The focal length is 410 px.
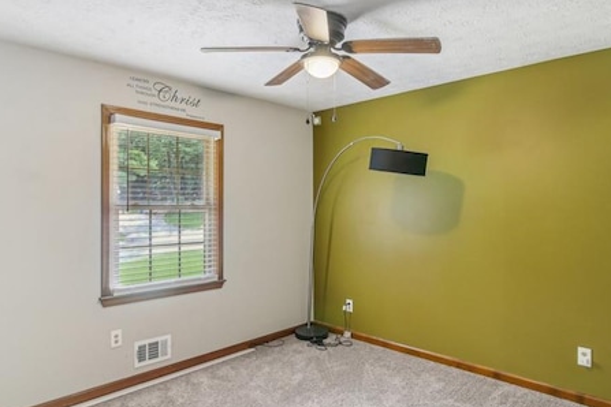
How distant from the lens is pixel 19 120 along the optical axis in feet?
9.01

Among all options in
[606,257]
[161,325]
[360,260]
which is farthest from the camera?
[360,260]

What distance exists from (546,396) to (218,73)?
3511 millimetres

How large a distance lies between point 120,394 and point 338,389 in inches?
64.2

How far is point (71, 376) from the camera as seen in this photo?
2.94 metres

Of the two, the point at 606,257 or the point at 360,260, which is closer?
the point at 606,257

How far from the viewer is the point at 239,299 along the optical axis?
3980mm

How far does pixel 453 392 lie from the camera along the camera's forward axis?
300 centimetres

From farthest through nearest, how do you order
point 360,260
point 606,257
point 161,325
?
point 360,260 > point 161,325 > point 606,257

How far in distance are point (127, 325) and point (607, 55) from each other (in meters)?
4.00

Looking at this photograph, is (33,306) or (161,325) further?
(161,325)

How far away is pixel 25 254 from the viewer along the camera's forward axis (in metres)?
2.76

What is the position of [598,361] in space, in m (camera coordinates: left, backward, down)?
(-2.02, -2.72, 1.09)

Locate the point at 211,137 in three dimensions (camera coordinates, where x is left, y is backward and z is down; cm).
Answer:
(85, -372, -60)

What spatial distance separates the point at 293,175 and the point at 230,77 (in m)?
1.40

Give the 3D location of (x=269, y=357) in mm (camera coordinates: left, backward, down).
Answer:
(322, -3770, 1422)

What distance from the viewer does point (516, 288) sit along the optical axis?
311 cm

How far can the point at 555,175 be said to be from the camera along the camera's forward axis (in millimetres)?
2909

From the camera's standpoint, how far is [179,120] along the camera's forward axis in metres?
3.52

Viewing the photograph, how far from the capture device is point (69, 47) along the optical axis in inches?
110

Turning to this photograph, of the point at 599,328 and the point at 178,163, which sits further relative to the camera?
the point at 178,163

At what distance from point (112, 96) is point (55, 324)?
1.70 m

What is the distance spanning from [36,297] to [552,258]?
364 cm
